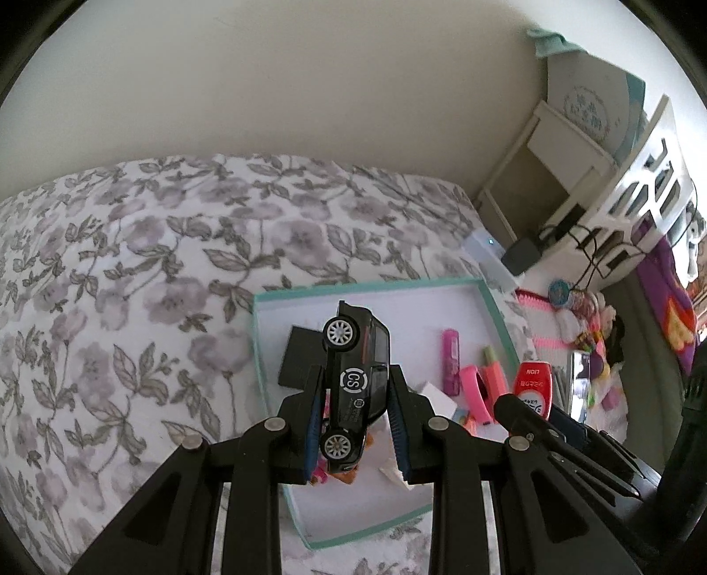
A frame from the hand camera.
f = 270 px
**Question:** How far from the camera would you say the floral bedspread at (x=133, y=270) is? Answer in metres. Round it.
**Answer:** 0.24m

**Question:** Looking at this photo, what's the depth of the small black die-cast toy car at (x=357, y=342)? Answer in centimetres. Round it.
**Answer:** 11cm

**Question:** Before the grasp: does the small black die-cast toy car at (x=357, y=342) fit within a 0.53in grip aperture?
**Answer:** No

